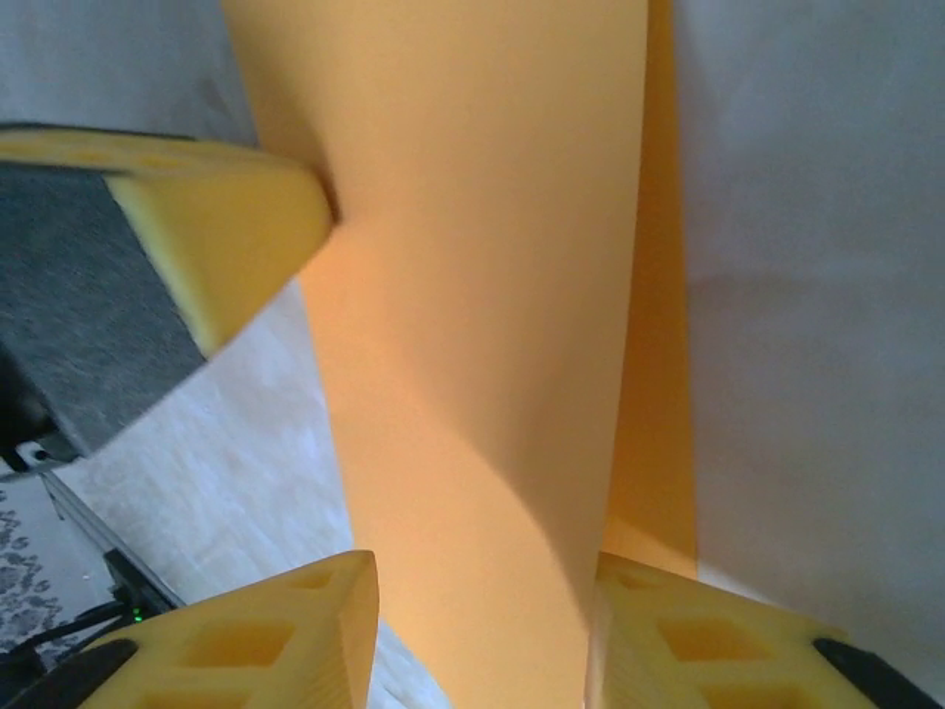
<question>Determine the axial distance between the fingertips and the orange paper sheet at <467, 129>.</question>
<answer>Something like 0.035 metres.</answer>
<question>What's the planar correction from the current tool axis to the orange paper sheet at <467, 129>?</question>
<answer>It's 0.001 metres left and 0.065 metres up.</answer>
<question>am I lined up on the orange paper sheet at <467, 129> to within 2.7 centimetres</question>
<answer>no</answer>
